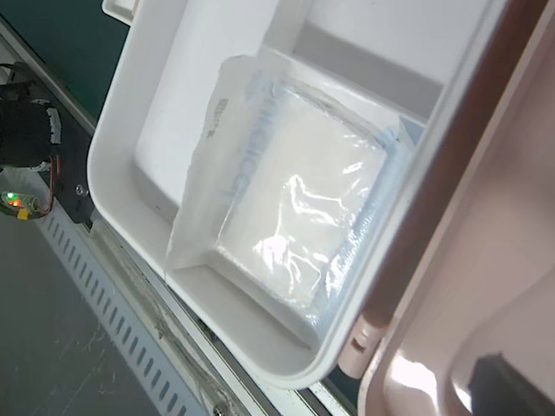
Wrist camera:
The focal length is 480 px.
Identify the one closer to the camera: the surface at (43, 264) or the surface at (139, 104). the surface at (139, 104)
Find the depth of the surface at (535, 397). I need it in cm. 9.0 centimetres
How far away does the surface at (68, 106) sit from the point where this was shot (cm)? 45.9 centimetres
